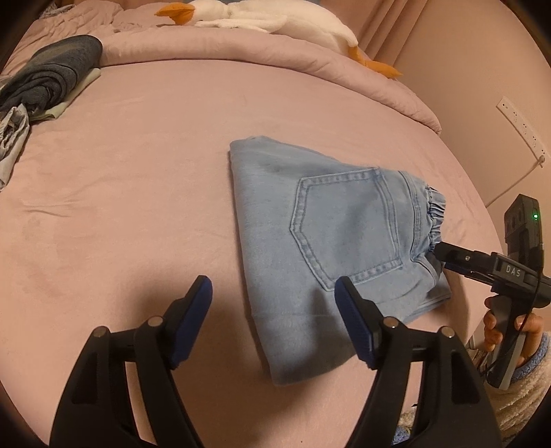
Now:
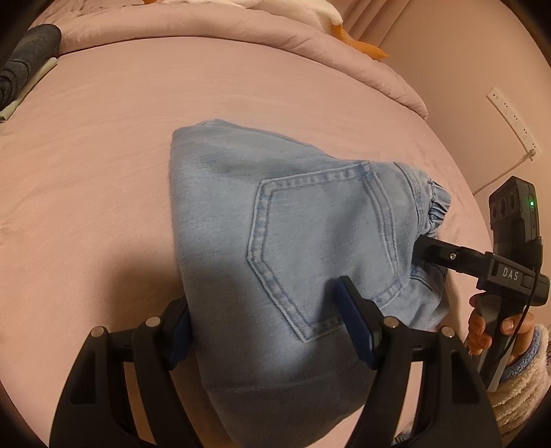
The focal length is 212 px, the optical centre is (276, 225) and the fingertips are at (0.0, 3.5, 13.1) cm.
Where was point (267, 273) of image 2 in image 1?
[303, 240]
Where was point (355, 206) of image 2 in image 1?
[368, 199]
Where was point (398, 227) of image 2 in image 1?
[399, 217]
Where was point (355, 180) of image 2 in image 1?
[369, 180]
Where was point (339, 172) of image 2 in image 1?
[357, 174]
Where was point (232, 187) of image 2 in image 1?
[281, 181]
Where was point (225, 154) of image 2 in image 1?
[275, 159]
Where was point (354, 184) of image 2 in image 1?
[367, 183]
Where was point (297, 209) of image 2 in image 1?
[326, 198]
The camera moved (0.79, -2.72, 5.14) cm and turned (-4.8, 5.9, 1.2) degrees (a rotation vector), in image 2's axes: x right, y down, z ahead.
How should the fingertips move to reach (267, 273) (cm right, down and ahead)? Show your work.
Same point in image 1: (303, 240)
Lens distortion: small
Corrected for the turn = (303, 240) rotated by (4.8, -5.9, -1.2) degrees = (281, 222)
Disparity in y = 222 - 273 = -51 px
Pixels from centre = 222 - 225 = -3 px
Depth = (focal length · move down - pixels from centre · move ahead) / disparity = (212 · (-2.72) - (-3) · 5.14) / (-51) = (-576.64 - (-15.42)) / (-51) = -561.22 / (-51) = 11.0 cm
Right of the camera = (x - centre x) · depth / focal length = (267 - 276) · 11.0 / 212 = -0.5 cm
Down from the camera = (y - centre y) · depth / focal length = (273 - 225) · 11.0 / 212 = 2.5 cm
From the fingertips = (right, down, depth) - fingertips = (-0.5, 2.5, 11.0) - (0.0, 3.5, 13.1) = (-0.5, -1.0, -2.1) cm
Between the fingers? maybe
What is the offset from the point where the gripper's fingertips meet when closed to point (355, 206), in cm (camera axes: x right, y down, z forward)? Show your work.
Same point in image 1: (368, 199)
Lens distortion: small
Corrected for the turn = (368, 199) rotated by (4.8, -5.9, -1.2) degrees = (343, 180)
Disparity in y = 180 - 206 = -26 px
Pixels from centre = 180 - 225 = -45 px
Depth = (focal length · move down - pixels from centre · move ahead) / disparity = (212 · (-2.72) - (-45) · 5.14) / (-26) = (-576.64 - (-231.3)) / (-26) = -345.34 / (-26) = 13.3 cm
Right of the camera ≈ 5.3 cm
Down from the camera ≈ -1.2 cm
From the fingertips = (right, down, depth) - fingertips = (5.3, -1.2, 13.3) - (0.0, 3.5, 13.1) = (5.3, -4.7, 0.2) cm
Between the fingers? no
